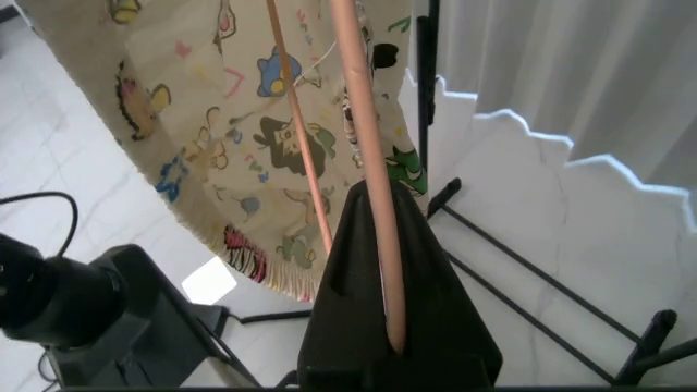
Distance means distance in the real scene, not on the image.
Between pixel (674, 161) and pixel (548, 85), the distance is 0.45m.
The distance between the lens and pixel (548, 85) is 1.25m.
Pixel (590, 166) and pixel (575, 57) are 0.41m apart.
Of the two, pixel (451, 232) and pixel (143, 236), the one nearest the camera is pixel (451, 232).
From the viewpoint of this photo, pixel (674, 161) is 1.08m away.
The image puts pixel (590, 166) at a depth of 1.29m.
